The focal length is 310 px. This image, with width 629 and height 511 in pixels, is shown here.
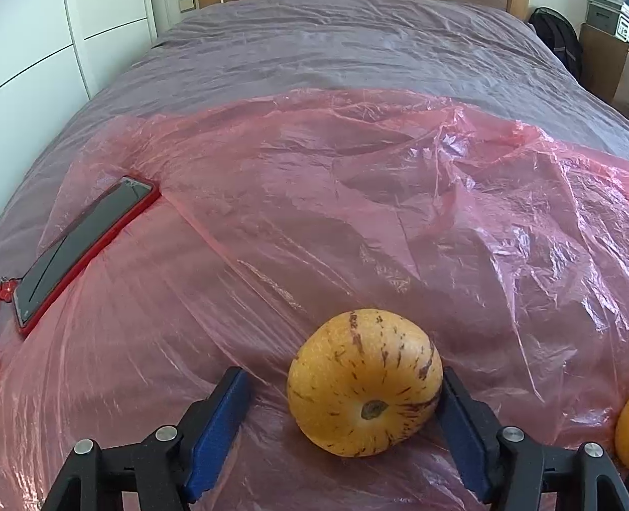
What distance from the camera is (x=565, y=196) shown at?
15.5cm

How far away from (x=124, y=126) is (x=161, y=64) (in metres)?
0.40

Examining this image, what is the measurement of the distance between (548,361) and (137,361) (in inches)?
7.08

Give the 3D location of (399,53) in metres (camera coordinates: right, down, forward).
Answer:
(0.136, -0.353, 0.434)

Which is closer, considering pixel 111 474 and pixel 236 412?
pixel 111 474

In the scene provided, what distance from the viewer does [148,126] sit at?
27.2 cm

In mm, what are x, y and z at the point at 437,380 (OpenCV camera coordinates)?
(40, 40, 88)

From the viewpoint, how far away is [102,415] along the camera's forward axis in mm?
97

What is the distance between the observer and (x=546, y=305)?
111mm

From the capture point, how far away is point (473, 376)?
0.10m

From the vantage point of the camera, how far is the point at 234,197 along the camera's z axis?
6.80 inches

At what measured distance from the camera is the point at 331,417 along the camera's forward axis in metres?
0.08

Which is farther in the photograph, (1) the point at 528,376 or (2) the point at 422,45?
(2) the point at 422,45

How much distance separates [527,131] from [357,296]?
0.647 feet

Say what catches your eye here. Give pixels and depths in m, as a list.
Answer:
- grey bedspread (361, 52): 0.414 m

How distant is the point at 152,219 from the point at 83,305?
0.241 feet

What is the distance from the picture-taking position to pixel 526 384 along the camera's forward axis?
0.306 feet

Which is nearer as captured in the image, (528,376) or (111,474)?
(111,474)
